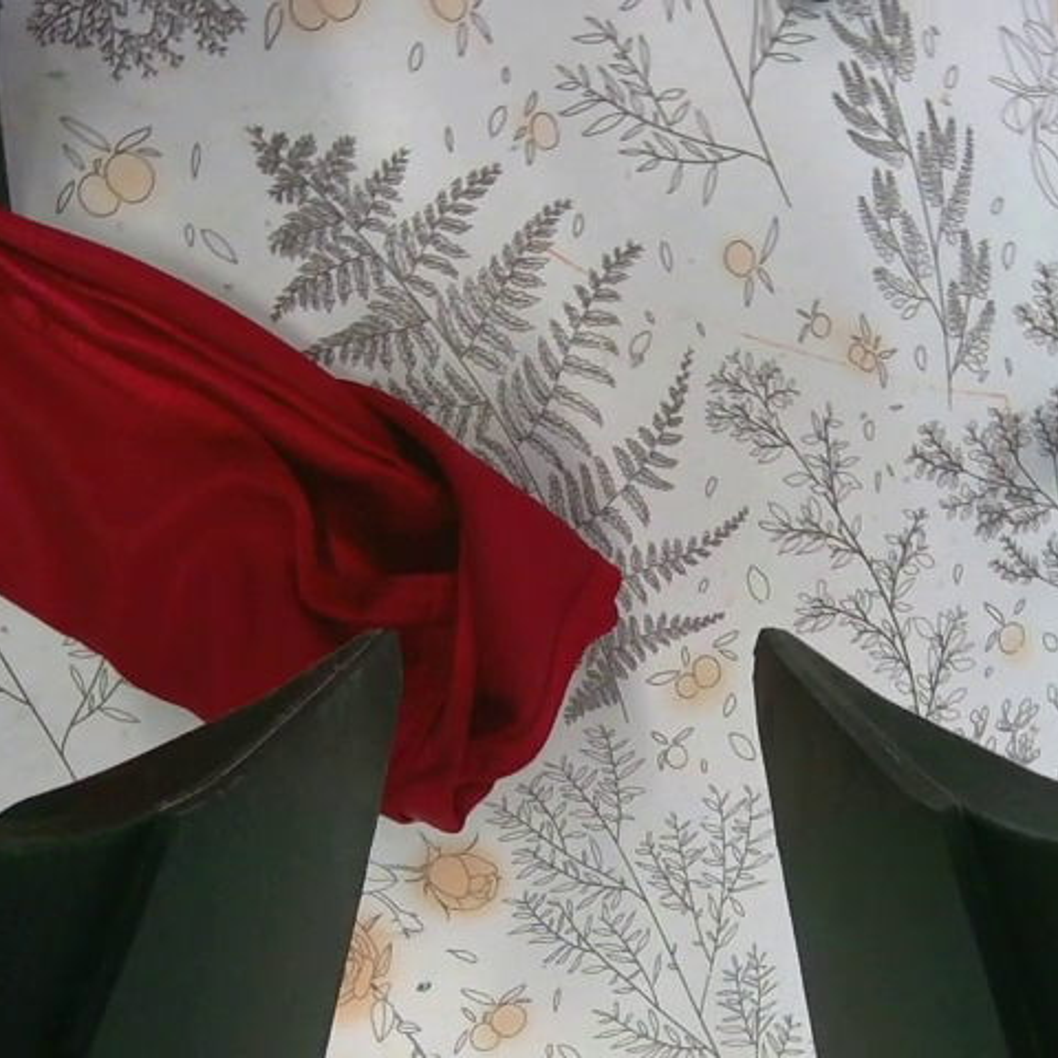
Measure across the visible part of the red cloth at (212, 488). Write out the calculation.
Actual size: about 8.0 cm
Edge pixels: (115, 665), (290, 349)
Size in pixels = sqrt((290 - 115)^2 + (665 - 349)^2) = 361 px
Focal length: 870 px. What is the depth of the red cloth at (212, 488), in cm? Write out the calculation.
Depth = focal length * actual size / size in pixels = 870 * 8.0 / 361 = 19.3 cm
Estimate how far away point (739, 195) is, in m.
0.21
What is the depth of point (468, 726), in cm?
19.0
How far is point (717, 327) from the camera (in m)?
0.22
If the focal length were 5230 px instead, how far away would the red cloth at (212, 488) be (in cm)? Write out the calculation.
Depth = focal length * actual size / size in pixels = 5230 * 8.0 / 361 = 115.9 cm
